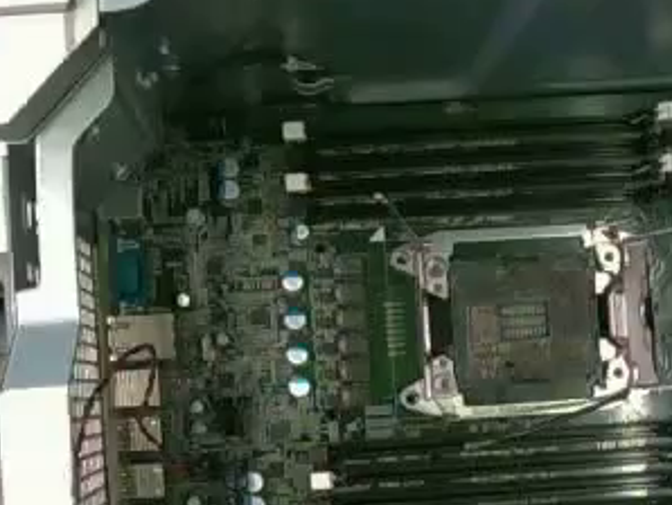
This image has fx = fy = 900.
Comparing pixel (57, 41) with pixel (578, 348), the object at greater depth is pixel (578, 348).
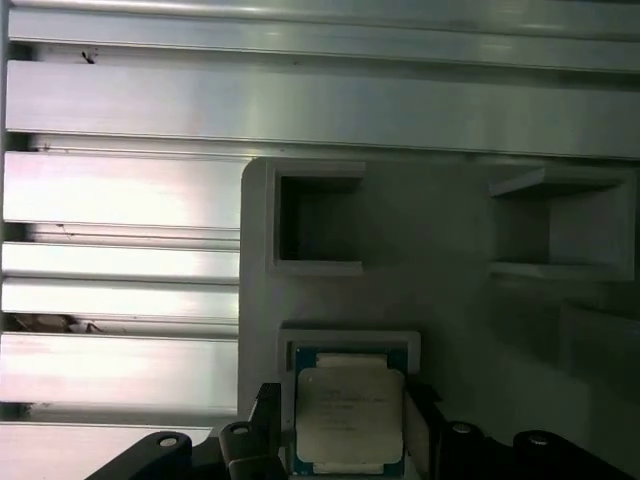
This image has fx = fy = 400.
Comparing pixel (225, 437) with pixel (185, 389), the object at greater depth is pixel (185, 389).
